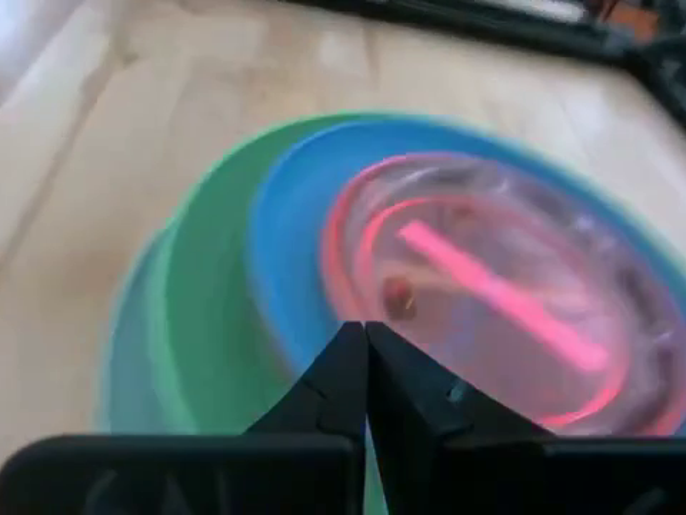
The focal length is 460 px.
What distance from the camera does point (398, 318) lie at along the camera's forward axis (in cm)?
19.2

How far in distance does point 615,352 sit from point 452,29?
1.200 ft

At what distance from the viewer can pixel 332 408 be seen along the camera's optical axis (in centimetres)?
6.5

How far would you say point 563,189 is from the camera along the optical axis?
236 millimetres

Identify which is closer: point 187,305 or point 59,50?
point 187,305

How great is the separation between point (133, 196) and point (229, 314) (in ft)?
0.331

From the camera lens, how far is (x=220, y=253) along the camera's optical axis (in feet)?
0.603

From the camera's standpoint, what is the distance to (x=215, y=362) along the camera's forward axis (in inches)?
6.28

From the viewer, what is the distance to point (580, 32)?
491 mm

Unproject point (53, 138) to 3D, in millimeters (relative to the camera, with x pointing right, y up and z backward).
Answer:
(-160, 66, -245)

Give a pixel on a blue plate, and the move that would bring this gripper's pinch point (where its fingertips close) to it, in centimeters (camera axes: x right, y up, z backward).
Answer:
[287, 243], offset (-2.7, 2.5, -7.8)

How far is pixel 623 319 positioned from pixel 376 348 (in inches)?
6.84

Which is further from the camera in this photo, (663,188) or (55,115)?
(663,188)

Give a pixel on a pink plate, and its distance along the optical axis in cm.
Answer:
[500,292], 21.1 cm

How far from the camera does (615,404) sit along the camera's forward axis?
188 mm

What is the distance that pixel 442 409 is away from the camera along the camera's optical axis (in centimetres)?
6.5

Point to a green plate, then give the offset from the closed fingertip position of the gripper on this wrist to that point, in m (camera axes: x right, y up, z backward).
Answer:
(202, 288), offset (-0.058, 0.007, -0.063)

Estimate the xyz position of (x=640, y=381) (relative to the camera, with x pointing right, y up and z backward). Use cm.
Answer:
(12.3, -5.1, -19.6)

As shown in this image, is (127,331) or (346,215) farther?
(346,215)
